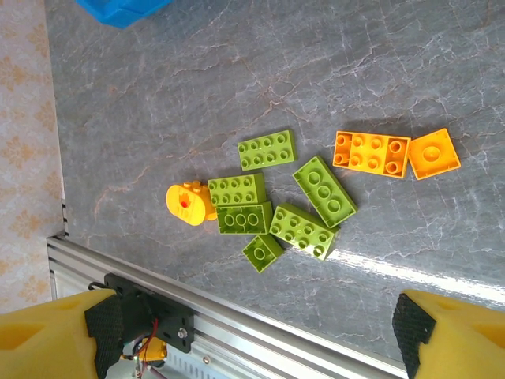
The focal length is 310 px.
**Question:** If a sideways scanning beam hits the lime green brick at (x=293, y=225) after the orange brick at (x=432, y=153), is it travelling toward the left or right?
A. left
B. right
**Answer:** A

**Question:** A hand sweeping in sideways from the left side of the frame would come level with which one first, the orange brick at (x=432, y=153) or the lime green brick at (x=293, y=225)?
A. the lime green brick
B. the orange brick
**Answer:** A

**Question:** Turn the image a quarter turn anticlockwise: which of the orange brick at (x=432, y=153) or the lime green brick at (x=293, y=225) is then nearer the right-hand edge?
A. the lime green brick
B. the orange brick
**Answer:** A

